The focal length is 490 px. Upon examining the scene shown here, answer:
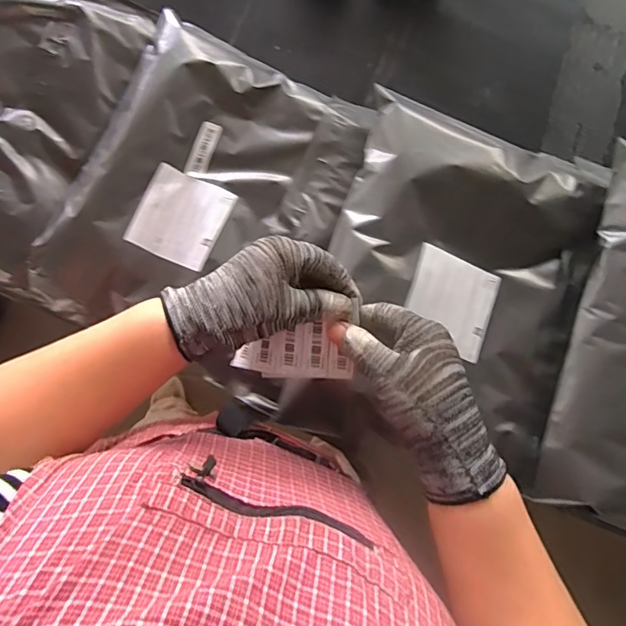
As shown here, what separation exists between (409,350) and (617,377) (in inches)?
10.62

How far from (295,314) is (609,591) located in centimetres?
189.8

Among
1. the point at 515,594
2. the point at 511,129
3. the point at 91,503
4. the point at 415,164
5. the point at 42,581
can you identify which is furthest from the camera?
the point at 511,129

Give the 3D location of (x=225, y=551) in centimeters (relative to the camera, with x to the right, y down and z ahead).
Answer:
(-4.9, 12.3, 28.4)

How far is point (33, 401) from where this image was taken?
327mm

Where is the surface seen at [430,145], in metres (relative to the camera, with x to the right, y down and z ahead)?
(0.127, -0.187, 0.515)

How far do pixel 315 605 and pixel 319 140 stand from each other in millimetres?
453

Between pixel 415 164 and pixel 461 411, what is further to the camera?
pixel 415 164

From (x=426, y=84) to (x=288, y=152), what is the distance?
0.780ft

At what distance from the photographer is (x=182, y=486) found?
30.4 cm

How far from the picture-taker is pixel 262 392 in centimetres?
55.4

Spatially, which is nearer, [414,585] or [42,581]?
[42,581]

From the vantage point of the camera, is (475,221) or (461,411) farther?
(475,221)

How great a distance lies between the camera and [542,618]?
0.338 meters

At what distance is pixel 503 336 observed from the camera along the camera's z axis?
55.3cm

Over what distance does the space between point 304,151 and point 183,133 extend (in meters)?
0.145

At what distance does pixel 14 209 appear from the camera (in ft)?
1.721

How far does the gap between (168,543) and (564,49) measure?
75.7cm

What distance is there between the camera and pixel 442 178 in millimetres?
517

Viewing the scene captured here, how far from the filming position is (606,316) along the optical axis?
0.528 metres

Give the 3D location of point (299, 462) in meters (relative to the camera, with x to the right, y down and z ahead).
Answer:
(-0.013, 0.115, 0.421)

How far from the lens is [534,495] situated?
0.533 meters

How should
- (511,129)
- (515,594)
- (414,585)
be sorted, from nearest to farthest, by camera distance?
(414,585) → (515,594) → (511,129)
